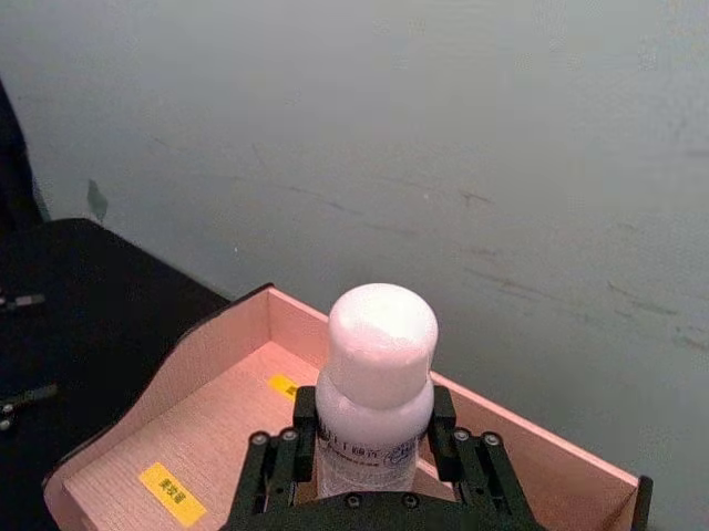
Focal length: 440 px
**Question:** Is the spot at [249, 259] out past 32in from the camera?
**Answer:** no

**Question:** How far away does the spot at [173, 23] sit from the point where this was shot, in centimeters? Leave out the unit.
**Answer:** 42.8

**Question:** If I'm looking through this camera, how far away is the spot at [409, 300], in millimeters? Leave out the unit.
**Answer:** 133

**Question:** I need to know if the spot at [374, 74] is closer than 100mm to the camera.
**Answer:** no

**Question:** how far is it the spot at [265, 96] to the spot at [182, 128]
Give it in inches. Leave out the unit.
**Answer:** 5.8

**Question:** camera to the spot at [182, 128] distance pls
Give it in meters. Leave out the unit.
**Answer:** 0.490

